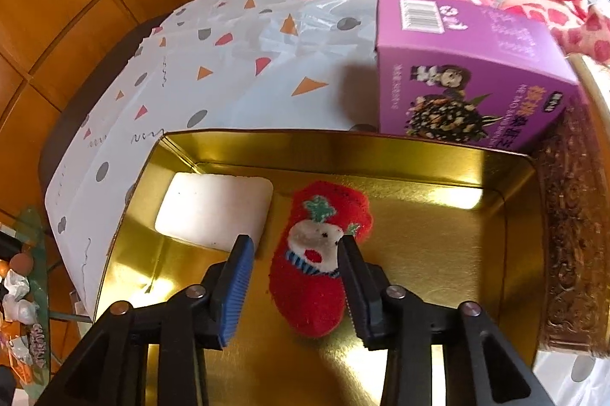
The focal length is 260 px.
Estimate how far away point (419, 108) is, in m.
0.130
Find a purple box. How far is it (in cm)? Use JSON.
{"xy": [467, 73], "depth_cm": 9.8}
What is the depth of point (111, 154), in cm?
30.9
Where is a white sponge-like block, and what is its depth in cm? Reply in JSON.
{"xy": [204, 209], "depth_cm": 19.0}
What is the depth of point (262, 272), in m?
0.176
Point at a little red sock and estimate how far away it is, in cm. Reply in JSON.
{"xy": [306, 286], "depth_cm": 13.5}
